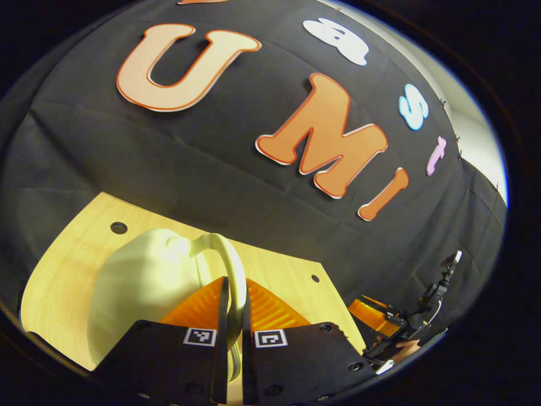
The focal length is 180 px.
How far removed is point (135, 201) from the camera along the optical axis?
0.492 metres

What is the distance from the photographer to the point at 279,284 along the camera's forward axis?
2.086 ft

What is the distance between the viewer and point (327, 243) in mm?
845

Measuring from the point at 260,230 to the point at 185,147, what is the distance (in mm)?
442

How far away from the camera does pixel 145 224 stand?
0.504 metres

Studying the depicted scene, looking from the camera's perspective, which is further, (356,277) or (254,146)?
(356,277)

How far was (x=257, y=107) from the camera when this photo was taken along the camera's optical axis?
39.7cm

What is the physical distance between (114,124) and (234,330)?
56.9 centimetres

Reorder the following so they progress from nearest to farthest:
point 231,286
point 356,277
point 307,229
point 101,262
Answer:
point 231,286 < point 101,262 < point 307,229 < point 356,277

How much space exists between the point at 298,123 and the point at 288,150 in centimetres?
9.1

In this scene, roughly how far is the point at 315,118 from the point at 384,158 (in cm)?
32.4

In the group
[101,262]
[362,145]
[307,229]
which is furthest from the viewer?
[307,229]

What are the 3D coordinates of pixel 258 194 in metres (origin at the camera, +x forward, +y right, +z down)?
(0.570, -0.036, -0.030)

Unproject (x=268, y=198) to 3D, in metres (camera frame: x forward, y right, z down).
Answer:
(0.585, -0.006, -0.018)

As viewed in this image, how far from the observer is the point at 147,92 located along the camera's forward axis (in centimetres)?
27.5

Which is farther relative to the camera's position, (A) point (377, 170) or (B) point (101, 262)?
(A) point (377, 170)

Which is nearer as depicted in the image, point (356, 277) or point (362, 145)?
point (362, 145)

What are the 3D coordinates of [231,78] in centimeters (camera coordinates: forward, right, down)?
(32.6, -7.5, -34.5)

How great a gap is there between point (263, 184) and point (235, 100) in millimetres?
296

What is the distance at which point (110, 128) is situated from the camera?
0.997 ft

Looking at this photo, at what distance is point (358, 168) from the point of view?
1.755ft

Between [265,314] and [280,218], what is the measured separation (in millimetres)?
575

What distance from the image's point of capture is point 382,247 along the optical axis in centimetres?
92.9
